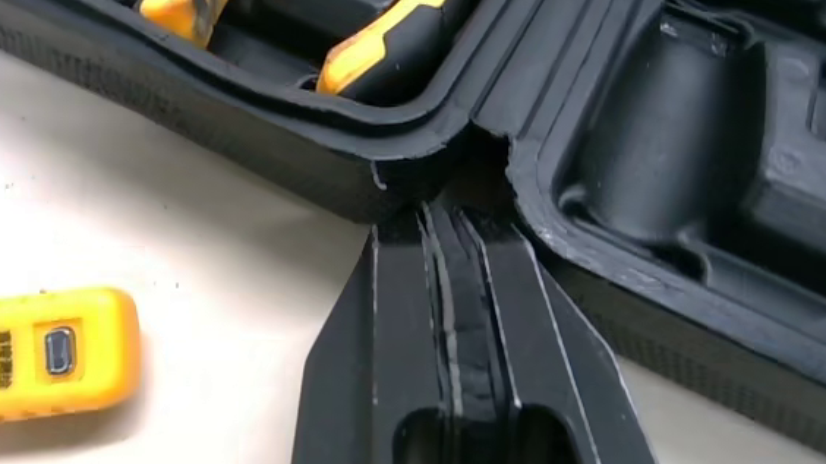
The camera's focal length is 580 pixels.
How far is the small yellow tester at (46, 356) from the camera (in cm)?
8.6
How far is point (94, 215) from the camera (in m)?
0.108
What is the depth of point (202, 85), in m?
0.082
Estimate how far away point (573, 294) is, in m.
0.085
